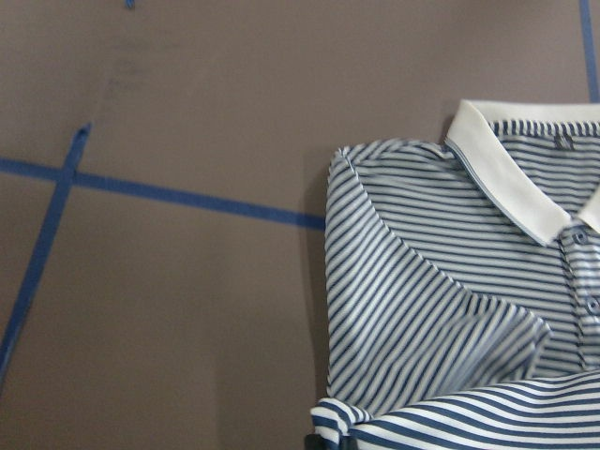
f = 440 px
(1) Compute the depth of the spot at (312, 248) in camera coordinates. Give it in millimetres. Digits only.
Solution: 301
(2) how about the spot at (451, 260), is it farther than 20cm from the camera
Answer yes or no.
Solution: yes
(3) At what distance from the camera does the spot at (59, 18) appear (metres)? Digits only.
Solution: 0.337
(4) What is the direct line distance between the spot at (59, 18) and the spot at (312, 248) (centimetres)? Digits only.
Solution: 26.6
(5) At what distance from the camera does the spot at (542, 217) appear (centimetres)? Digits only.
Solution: 31.8
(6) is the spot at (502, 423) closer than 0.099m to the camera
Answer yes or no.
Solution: no
